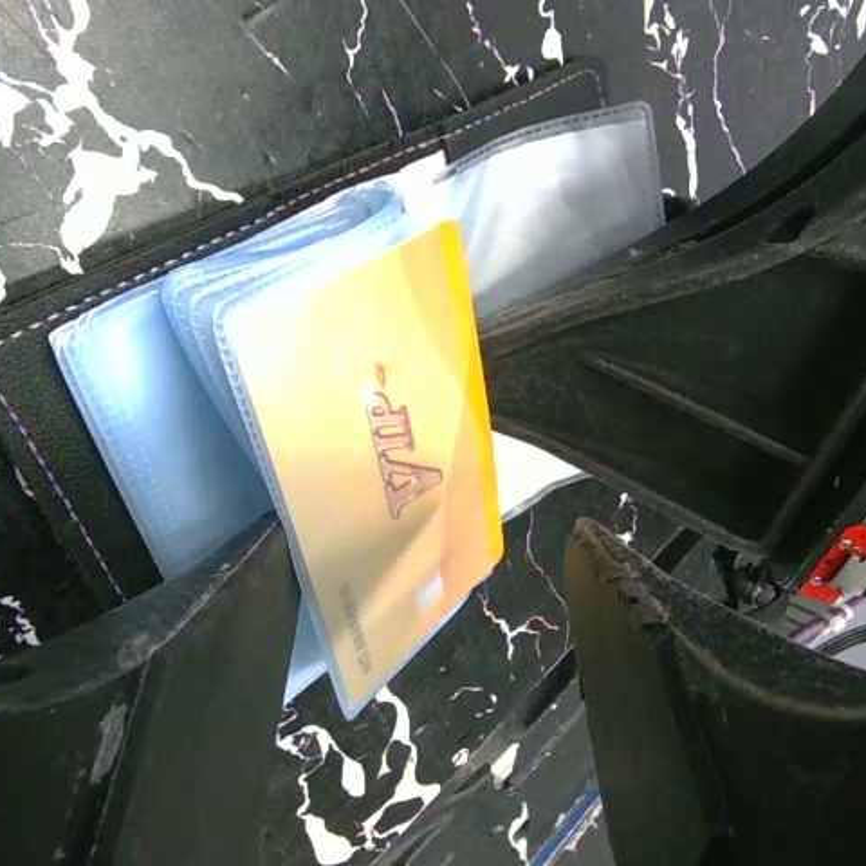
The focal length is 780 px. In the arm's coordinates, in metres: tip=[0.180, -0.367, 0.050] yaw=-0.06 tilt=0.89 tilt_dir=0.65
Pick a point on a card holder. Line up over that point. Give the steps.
Card holder: pixel (6, 359)
Spot straight below the gripper: (398, 519)
Error right in the picture ≈ -0.060 m
Error up in the picture ≈ 0.038 m
Picture right, in the arm's axes = (cos(yaw), sin(yaw)) = (cos(-0.06), sin(-0.06)) = (0.998, -0.060)
Picture up, in the arm's axes = (-sin(yaw), cos(yaw)) = (0.060, 0.998)
Move = error right * picture right + error up * picture up = -0.060 * (0.998, -0.060) + 0.038 * (0.060, 0.998) = (-0.058, 0.042) m
New position = tip + move = (0.180, -0.367) + (-0.058, 0.042) = (0.122, -0.325) m
Distance to move = sqrt((-0.058)^2 + 0.042^2) = 0.072 m
Lined up before moving (within 0.02 m)? 0.072 >= 0.02, so no
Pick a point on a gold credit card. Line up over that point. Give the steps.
Gold credit card: pixel (356, 356)
Spot straight below the gripper: (398, 519)
Error right in the picture ≈ -0.010 m
Error up in the picture ≈ 0.034 m
Picture right, in the arm's axes = (cos(yaw), sin(yaw)) = (cos(-0.06), sin(-0.06)) = (0.998, -0.060)
Picture up, in the arm's axes = (-sin(yaw), cos(yaw)) = (0.060, 0.998)
Move = error right * picture right + error up * picture up = -0.010 * (0.998, -0.060) + 0.034 * (0.060, 0.998) = (-0.008, 0.035) m
New position = tip + move = (0.180, -0.367) + (-0.008, 0.035) = (0.172, -0.332) m
Distance to move = sqrt((-0.008)^2 + 0.035^2) = 0.036 m
Lined up before moving (within 0.02 m)? 0.036 >= 0.02, so no
